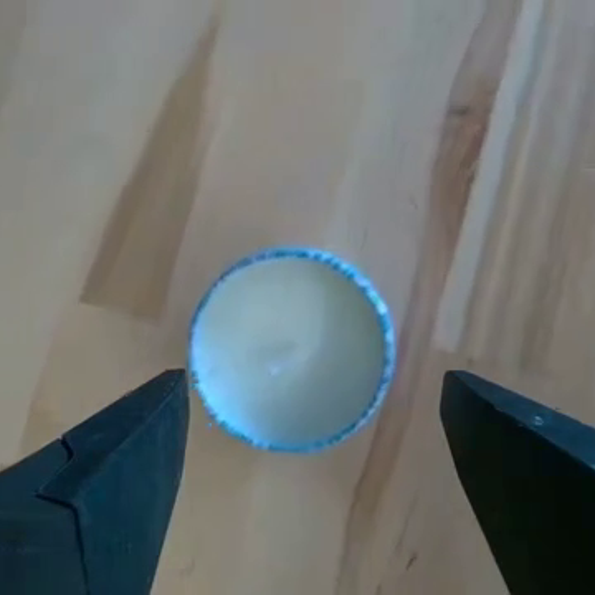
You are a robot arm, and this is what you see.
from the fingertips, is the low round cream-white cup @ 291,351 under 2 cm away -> No
